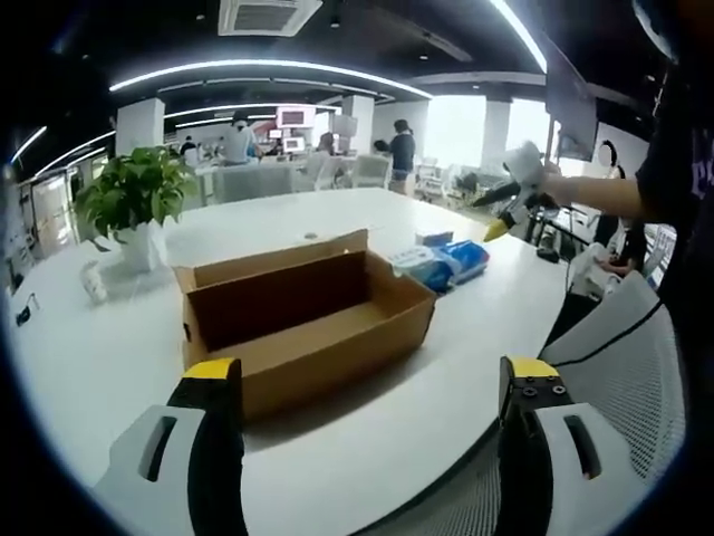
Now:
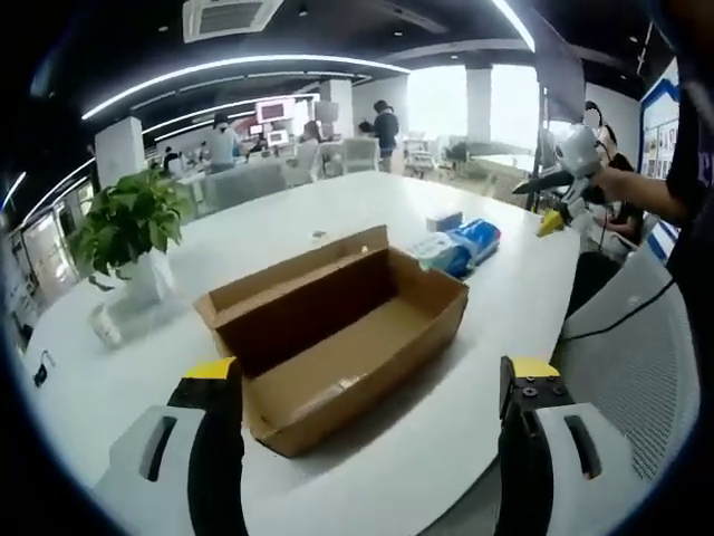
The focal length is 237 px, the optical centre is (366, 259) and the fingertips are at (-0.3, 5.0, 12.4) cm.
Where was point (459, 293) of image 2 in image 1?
[425, 299]
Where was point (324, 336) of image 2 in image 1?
[292, 324]
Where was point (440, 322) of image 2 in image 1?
[398, 321]
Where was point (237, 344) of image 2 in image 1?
[205, 312]
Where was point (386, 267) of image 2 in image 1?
[362, 271]
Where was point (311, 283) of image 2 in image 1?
[285, 270]
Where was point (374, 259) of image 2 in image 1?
[350, 260]
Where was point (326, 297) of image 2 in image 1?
[297, 286]
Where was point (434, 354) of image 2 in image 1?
[394, 358]
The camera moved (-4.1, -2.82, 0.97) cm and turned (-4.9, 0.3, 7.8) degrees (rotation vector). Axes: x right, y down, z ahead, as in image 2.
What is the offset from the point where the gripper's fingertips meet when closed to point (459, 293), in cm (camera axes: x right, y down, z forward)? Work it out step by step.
Match in image 1: (425, 299)
Lens distortion: too large to triangulate
Estimated depth: about 29.4 cm
Right of the camera: about 12.2 cm
Down from the camera: about 4.5 cm
From the fingertips = (right, down, depth) - fingertips = (12.2, 4.5, 29.4) - (-0.3, 5.0, 12.4) = (12.5, -0.5, 17.0) cm
Between the fingers? no
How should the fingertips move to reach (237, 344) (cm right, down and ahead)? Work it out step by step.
Match in image 1: (205, 312)
Lens distortion: too large to triangulate
Estimated depth: about 25.4 cm
Right of the camera: about -16.5 cm
Down from the camera: about 10.8 cm
From the fingertips = (right, down, depth) - fingertips = (-16.5, 10.8, 25.4) - (-0.3, 5.0, 12.4) = (-16.2, 5.8, 13.0) cm
Between the fingers? no
